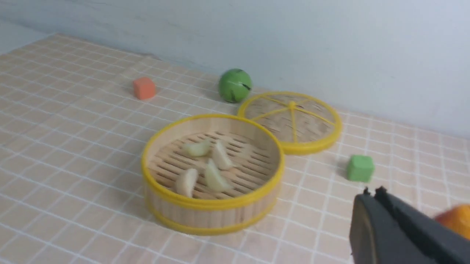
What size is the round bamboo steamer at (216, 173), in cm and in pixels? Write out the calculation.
Actual span ≈ 20.3 cm
Edges: (144, 181), (283, 167)
Span in pixels = √((283 − 144)² + (181 − 167)²) = 140 px
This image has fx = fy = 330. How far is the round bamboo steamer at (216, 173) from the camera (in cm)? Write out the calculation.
Depth = focal length × actual span ÷ span in pixels = 330 × 20.3 ÷ 140 = 47.9 cm
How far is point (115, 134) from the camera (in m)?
0.653
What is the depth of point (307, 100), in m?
0.720
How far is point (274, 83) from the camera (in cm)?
80.9
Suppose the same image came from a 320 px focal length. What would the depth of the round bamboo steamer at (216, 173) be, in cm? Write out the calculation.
Depth = focal length × actual span ÷ span in pixels = 320 × 20.3 ÷ 140 = 46.4 cm
